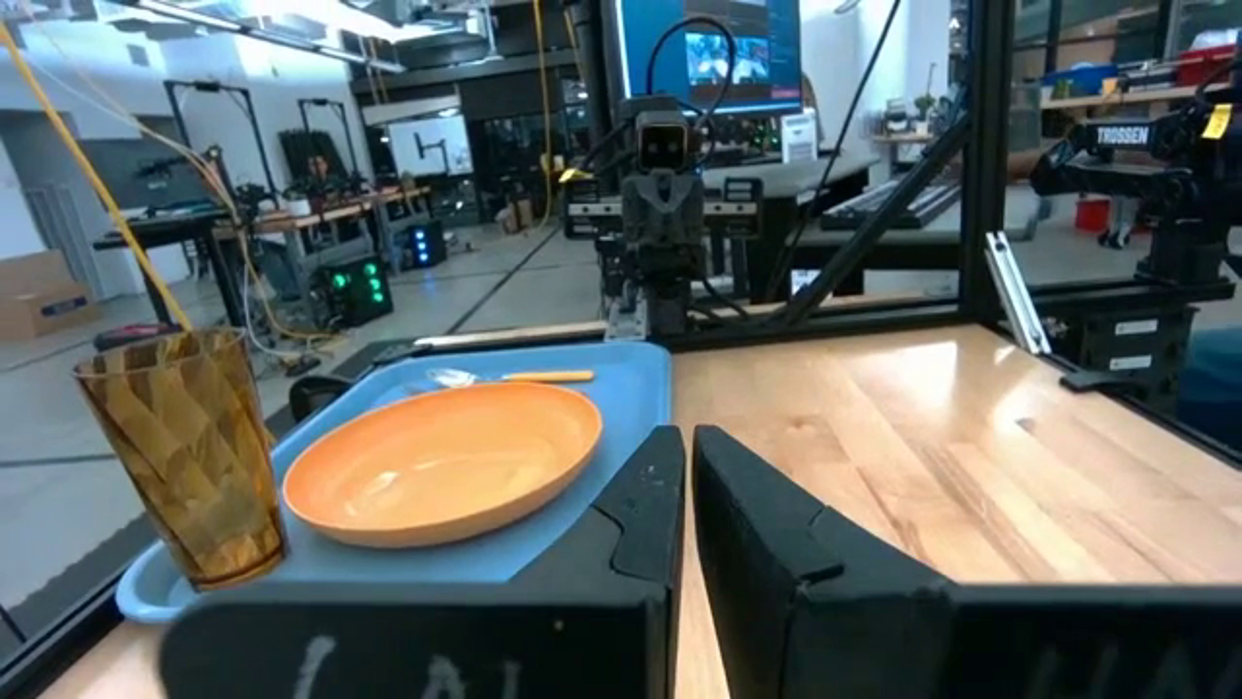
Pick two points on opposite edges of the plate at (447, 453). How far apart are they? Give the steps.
True size ≈ 23.7 cm
Opposite edges: (286, 501), (601, 431)
Size in the image = √((601 - 286)² + (501 - 431)²) = 323 px
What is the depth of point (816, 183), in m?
1.068
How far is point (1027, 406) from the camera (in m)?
0.522
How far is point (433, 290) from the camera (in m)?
5.162
